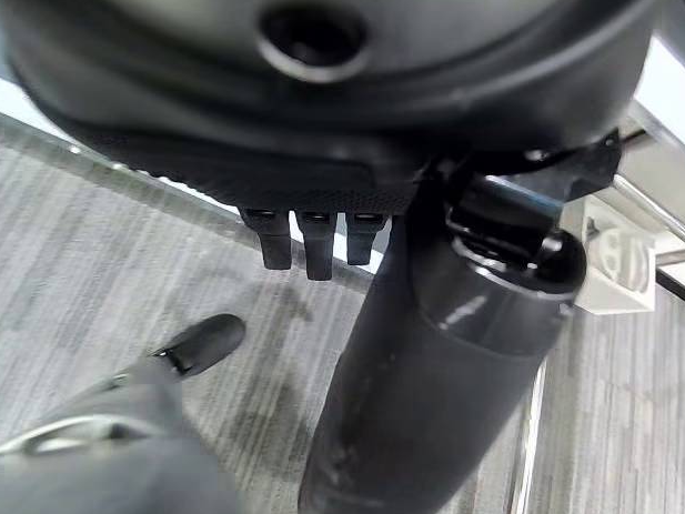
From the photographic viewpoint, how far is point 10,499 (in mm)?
162

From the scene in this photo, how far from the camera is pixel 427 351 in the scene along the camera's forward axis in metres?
0.081

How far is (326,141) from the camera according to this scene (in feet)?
0.195

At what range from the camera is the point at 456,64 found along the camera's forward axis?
0.049m

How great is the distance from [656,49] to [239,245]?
1.966 feet

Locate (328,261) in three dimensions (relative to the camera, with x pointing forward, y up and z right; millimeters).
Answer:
(186, -3, -8)

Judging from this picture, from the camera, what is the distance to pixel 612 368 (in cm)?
90.6

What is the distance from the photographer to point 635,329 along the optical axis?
0.963 metres

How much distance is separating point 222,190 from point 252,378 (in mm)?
594

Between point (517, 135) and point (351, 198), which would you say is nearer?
point (517, 135)

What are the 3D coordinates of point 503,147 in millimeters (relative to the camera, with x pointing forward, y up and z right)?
(63, 20, 30)

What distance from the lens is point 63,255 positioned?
0.554 meters

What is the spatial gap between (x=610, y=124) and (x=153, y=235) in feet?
2.156

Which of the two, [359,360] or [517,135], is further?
[359,360]

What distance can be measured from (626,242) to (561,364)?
0.344m

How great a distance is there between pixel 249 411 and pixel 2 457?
437 mm

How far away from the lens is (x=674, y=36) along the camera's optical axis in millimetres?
241

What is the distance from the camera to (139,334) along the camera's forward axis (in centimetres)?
56.4

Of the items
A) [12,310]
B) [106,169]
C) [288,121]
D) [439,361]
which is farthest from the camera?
[106,169]

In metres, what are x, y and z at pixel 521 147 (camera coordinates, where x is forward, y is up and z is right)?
(0.063, 0.020, 0.033)

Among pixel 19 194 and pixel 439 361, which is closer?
pixel 439 361

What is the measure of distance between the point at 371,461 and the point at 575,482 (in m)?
1.032

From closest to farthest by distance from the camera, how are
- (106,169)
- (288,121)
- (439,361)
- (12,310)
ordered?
1. (288,121)
2. (439,361)
3. (12,310)
4. (106,169)
